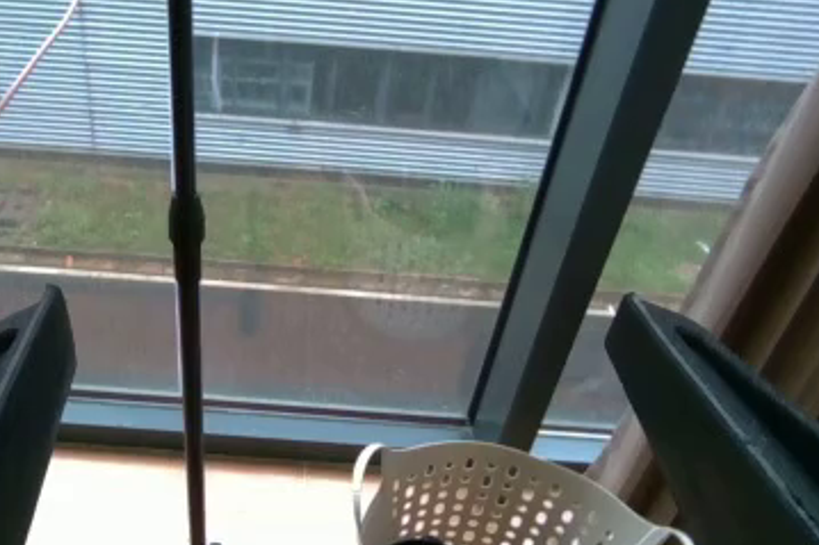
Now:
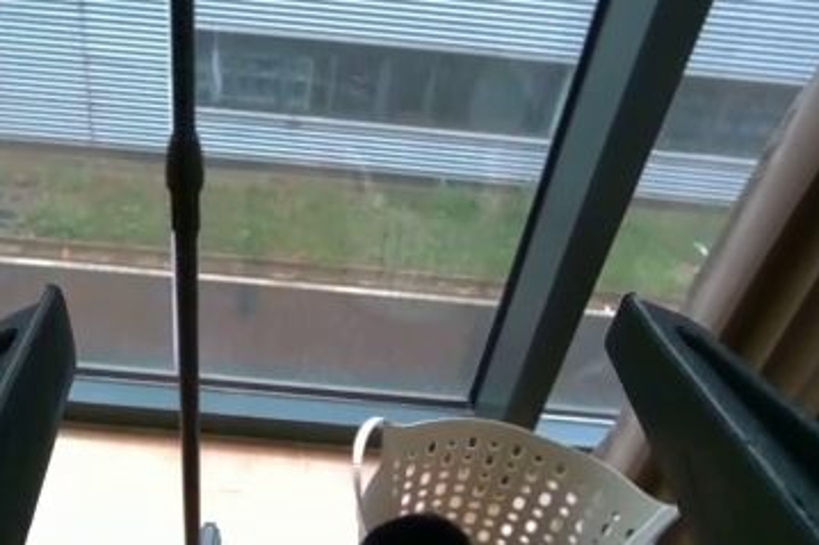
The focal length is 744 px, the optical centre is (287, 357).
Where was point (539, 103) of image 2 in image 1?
[539, 104]
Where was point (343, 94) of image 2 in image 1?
[343, 98]
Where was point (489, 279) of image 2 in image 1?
[491, 280]
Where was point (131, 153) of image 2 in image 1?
[132, 160]
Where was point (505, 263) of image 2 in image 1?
[506, 265]
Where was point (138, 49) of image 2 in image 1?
[138, 56]
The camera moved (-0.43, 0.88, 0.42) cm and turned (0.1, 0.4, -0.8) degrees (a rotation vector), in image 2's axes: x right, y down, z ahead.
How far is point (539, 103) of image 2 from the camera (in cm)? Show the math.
Match in image 1: (539, 104)
Lens distortion: small
With the camera's turn undone = (539, 104) rotated by (-0.1, -0.4, 0.8) degrees = (537, 110)
Disparity in y = 110 − 103 = 7 px, too small to triangulate
Depth ≈ 115.0 cm
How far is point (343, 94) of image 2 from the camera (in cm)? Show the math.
Match in image 1: (343, 98)
Lens distortion: small
With the camera's turn undone = (343, 98) rotated by (-0.1, -0.4, 0.8) degrees = (341, 100)
Disparity in y = 100 − 94 = 6 px, too small to triangulate
Depth ≈ 114.4 cm
